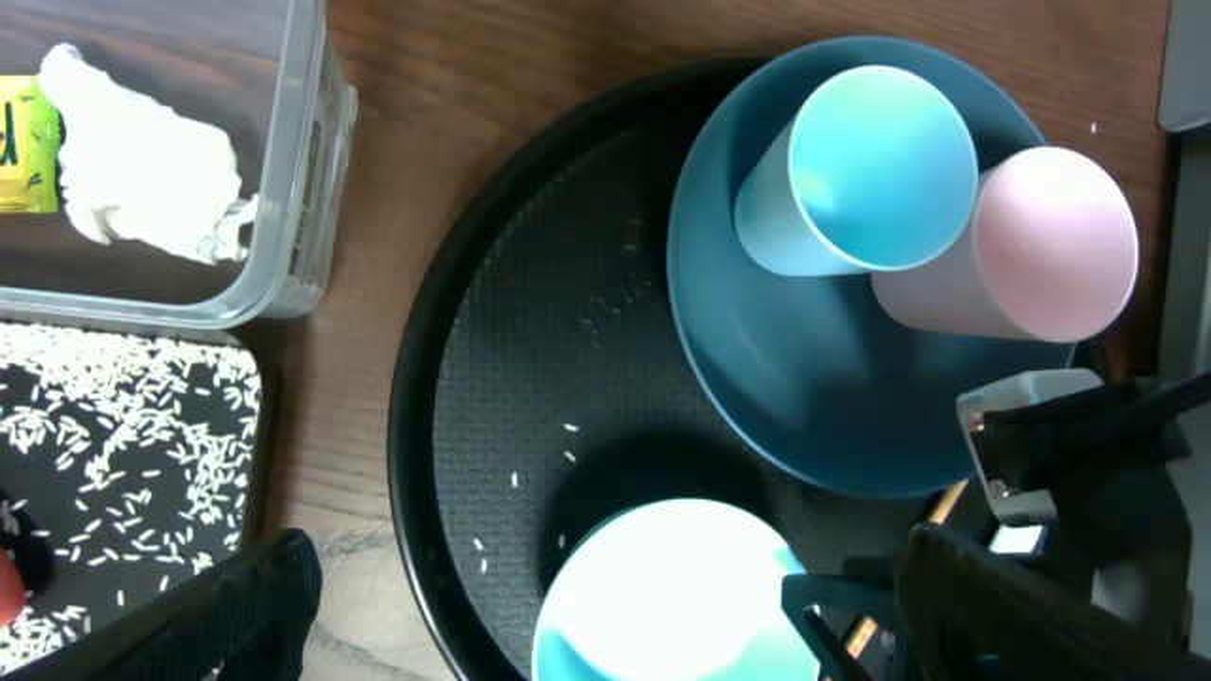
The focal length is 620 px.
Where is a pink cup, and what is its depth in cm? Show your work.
Location: (1032, 280)
Edge pixels: (973, 215), (1083, 338)
Size in the image = √((1083 − 973)² + (338 − 215)²) = 165 px
Real size ≈ 6.4 cm
Distance from the camera = focal length × real size / size in the image = 620 × 6.4 / 165 = 24.0 cm
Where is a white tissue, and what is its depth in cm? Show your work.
Location: (148, 180)
Edge pixels: (98, 240), (171, 110)
Size in the image = √((171 − 98)² + (240 − 110)²) = 149 px
Real size ≈ 5.9 cm
Distance from the camera = focal length × real size / size in the image = 620 × 5.9 / 149 = 24.6 cm
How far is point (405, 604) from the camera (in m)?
0.27
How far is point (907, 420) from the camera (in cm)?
29.8
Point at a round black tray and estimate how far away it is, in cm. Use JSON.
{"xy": [544, 371], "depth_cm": 28.3}
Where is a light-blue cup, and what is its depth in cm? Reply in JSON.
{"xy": [856, 201], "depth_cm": 27.3}
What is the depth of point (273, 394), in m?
0.26
